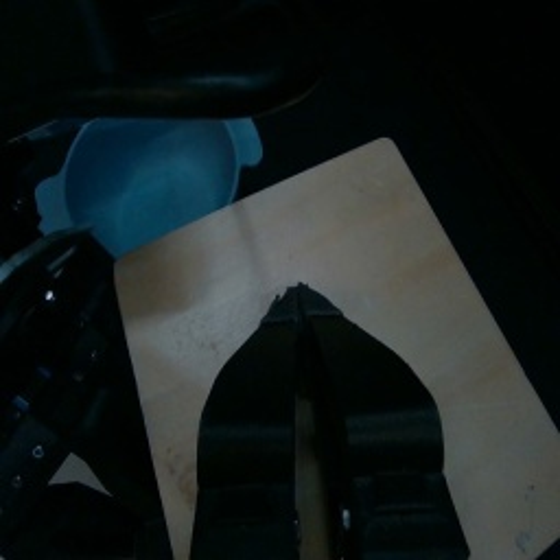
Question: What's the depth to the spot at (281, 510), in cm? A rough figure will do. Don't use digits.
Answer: Seven centimetres

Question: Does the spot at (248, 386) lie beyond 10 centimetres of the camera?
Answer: No

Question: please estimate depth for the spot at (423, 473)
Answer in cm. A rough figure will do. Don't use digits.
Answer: Seven centimetres

